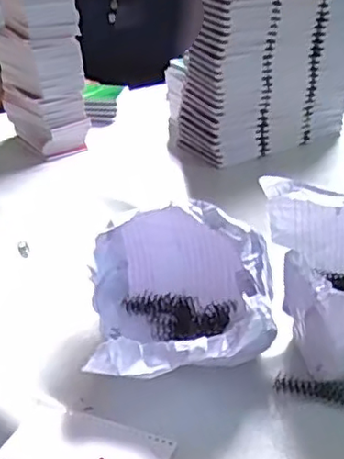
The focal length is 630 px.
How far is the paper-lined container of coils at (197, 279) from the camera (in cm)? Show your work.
Opposite edges: (93, 288), (273, 288)
Physical size: about 18.0 cm
Size in the image = 273 - 93 = 180 px
Depth = focal length * physical size / size in the image = 630 * 18.0 / 180 = 63.0 cm
